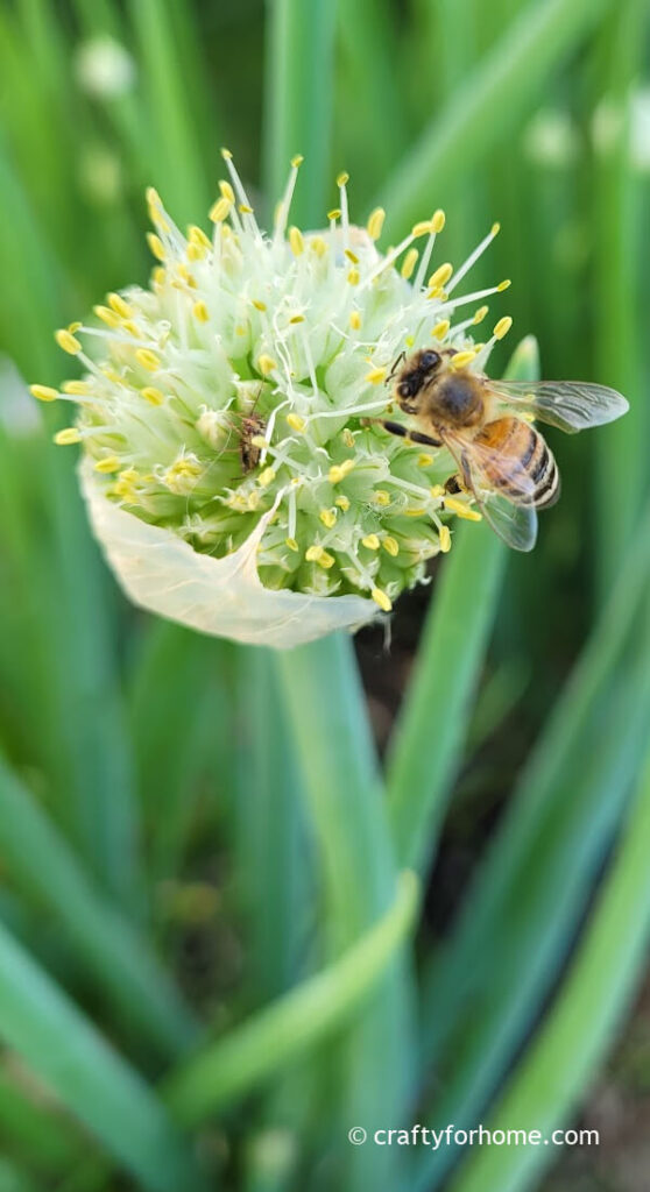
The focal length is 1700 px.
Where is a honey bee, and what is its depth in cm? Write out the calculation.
Location: (495, 432)
Endpoints: (390, 377), (557, 469)
Size in pixels = √((557 − 390)² + (469 − 377)²) = 191 px
Actual size ≈ 1.4 cm
Distance = focal length × actual size ÷ size in pixels = 1700 × 1.4 ÷ 191 = 12.5 cm
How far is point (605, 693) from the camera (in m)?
0.169
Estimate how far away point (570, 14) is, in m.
0.139
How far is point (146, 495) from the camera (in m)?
0.115
